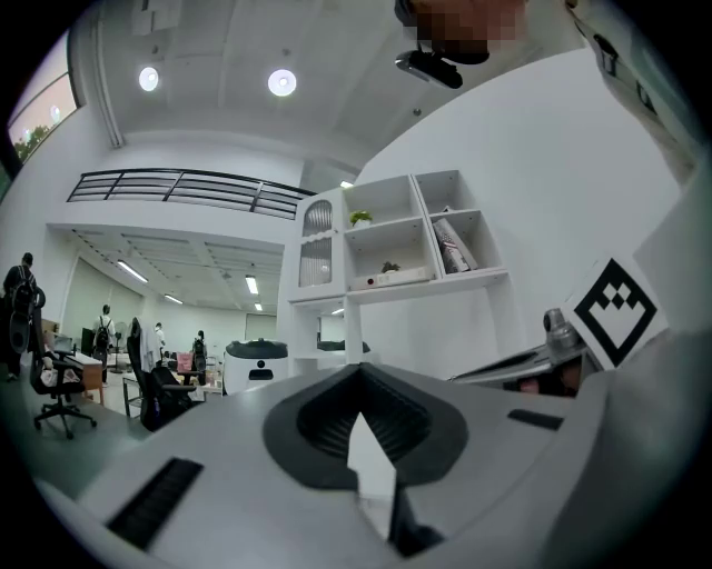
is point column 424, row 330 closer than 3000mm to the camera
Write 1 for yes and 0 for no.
1
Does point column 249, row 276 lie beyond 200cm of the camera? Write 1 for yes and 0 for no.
1
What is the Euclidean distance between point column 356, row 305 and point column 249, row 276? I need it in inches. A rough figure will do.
approx 131in
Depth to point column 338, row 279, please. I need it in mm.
724mm or so.
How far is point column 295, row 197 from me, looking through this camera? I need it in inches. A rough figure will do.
Approximately 114in.
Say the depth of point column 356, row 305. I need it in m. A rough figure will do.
Around 0.83m.
